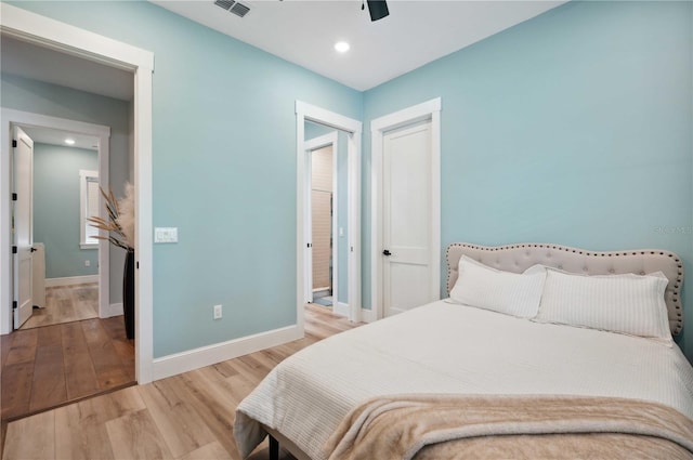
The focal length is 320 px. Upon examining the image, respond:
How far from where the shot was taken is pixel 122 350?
3.02m

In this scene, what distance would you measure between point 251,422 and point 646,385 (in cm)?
171

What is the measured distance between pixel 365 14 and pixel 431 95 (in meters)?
1.09

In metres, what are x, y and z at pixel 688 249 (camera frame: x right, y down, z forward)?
(2.09, 0.12, 1.95)

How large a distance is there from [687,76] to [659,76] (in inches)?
5.0

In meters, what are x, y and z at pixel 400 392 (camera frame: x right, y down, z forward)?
(0.20, 0.61, 1.19)

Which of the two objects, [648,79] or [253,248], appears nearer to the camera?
[648,79]

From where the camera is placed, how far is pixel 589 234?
90.6 inches

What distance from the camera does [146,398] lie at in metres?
2.14

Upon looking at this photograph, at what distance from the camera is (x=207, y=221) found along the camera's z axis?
8.77 feet

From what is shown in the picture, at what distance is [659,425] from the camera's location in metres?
0.96

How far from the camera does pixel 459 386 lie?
124 centimetres

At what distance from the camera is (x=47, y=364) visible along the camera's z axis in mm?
2680

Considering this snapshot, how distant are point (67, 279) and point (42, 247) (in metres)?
2.00

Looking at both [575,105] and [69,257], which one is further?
[69,257]

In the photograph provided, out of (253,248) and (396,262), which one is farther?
(396,262)

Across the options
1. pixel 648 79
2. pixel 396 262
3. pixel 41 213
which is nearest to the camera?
pixel 648 79

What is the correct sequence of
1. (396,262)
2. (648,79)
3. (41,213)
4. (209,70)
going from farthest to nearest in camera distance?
1. (41,213)
2. (396,262)
3. (209,70)
4. (648,79)

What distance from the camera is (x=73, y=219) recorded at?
6.15 m

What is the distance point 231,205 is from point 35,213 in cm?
541

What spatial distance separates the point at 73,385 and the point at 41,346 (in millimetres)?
1214

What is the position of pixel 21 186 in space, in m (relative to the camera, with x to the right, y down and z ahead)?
(-3.78, -0.50, 3.71)

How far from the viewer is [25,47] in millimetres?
2951
